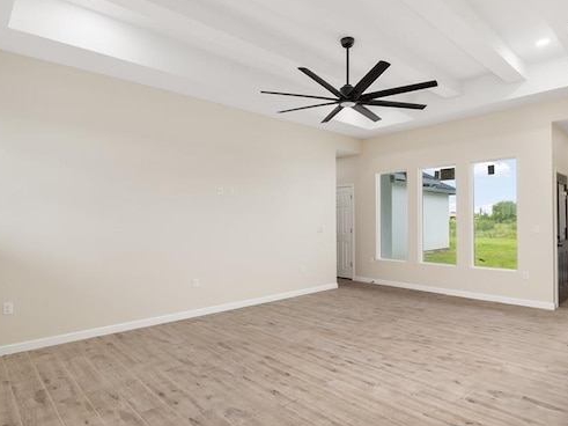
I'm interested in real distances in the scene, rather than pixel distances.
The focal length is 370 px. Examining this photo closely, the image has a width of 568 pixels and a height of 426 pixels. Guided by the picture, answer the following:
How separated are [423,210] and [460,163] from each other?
1.14m

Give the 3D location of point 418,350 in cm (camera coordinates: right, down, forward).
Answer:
(136, 138, 356)

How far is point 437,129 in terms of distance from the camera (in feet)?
21.0

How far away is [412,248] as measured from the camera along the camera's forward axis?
22.1 ft

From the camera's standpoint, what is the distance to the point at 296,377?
3047mm

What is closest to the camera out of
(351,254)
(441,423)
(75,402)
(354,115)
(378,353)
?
(441,423)

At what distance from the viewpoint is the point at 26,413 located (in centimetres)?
268

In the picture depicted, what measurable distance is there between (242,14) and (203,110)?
76.3 inches

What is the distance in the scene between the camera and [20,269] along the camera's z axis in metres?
4.01

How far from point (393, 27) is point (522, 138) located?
3056 mm

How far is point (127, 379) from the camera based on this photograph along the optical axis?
317 centimetres

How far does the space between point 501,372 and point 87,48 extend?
4976 millimetres

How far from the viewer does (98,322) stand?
4.44 m

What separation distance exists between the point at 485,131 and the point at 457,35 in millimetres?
2750

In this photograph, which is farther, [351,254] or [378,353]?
[351,254]

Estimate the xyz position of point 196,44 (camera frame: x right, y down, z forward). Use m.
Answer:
(-1.00, -1.96, 4.42)

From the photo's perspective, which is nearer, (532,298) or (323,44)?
(323,44)

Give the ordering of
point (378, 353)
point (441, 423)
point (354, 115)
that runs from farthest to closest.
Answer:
point (354, 115) > point (378, 353) > point (441, 423)

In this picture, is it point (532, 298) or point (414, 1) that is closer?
point (414, 1)

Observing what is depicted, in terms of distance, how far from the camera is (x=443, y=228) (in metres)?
6.56

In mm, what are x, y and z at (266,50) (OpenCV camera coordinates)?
(-176, -1792, 4116)

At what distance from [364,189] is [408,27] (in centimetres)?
420

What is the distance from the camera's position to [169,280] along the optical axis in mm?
5019
